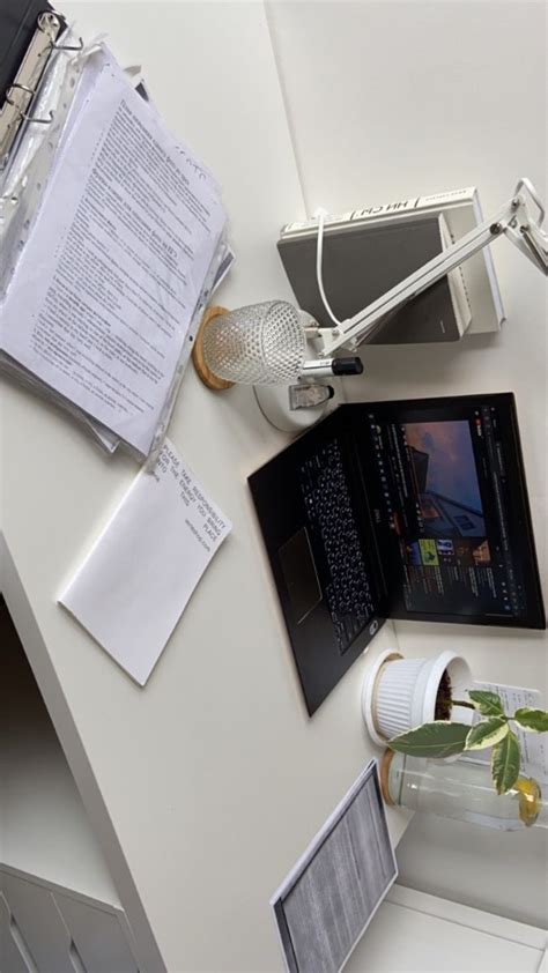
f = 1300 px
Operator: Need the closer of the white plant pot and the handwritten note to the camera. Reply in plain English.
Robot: The handwritten note is closer.
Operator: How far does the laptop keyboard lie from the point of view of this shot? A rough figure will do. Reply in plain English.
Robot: Roughly 6 feet.
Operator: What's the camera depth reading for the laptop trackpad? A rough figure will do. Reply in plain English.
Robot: I'd say 5 feet.
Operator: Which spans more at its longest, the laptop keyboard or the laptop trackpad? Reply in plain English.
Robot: Going with the laptop keyboard.
